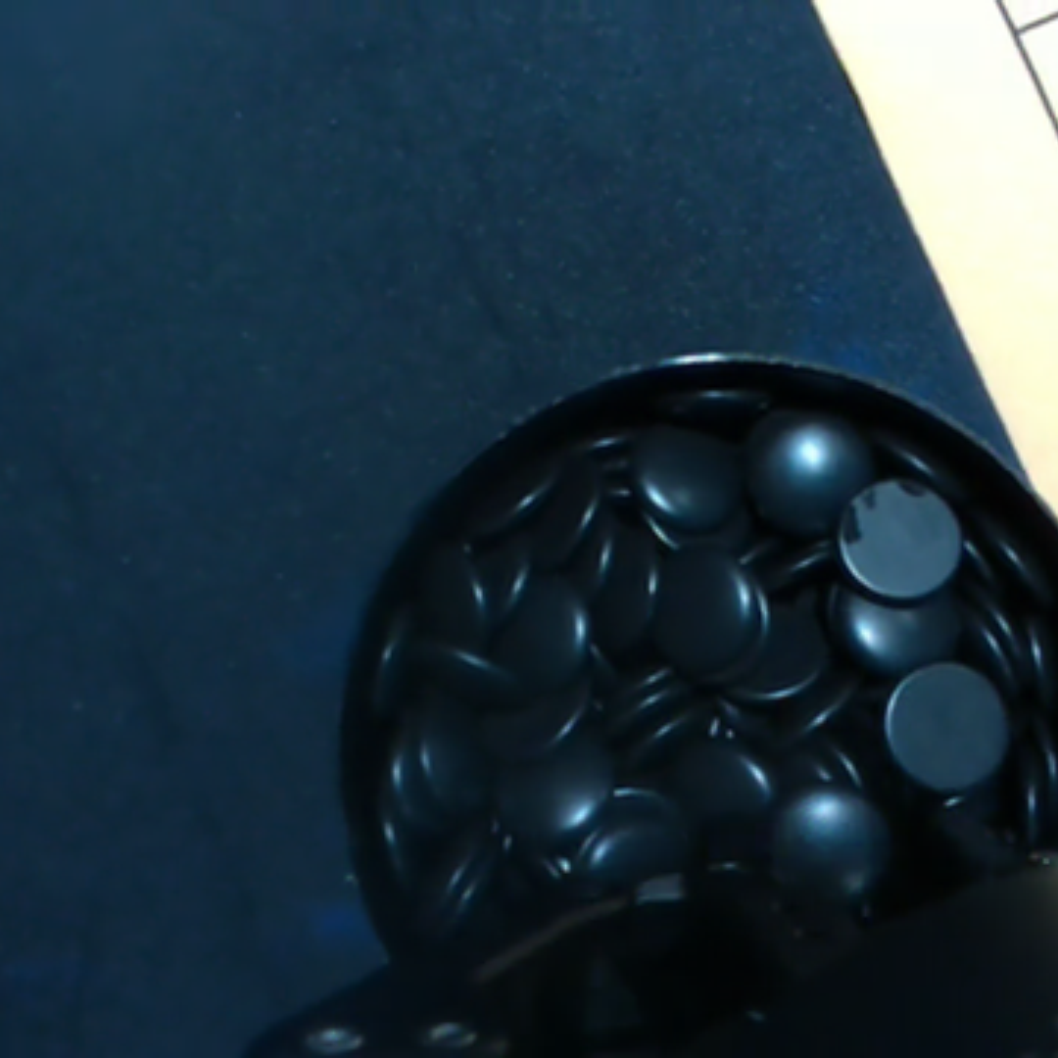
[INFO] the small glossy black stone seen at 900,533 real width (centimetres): 2
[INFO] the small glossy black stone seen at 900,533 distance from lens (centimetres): 22
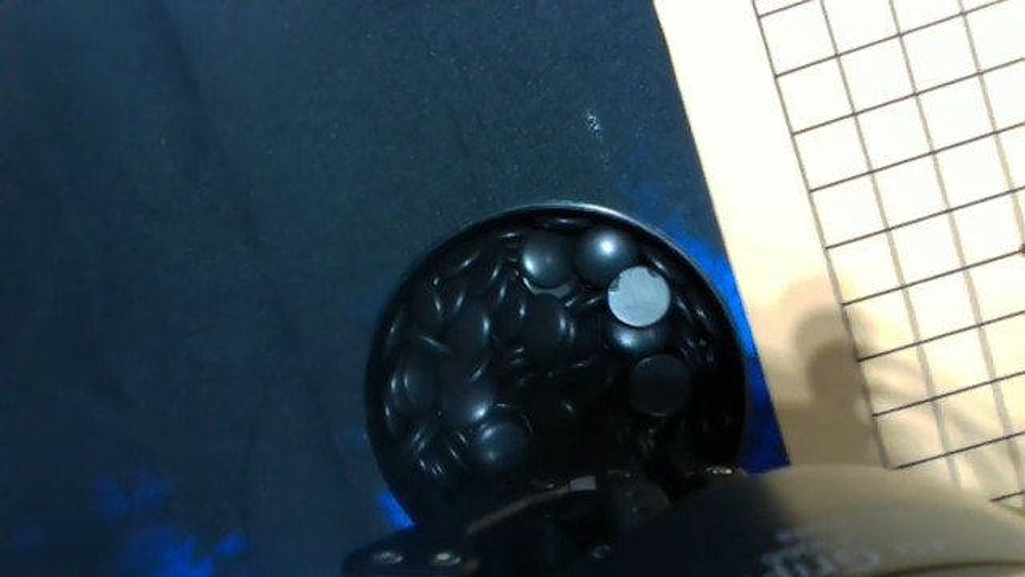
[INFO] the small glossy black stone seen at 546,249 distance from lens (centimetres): 25
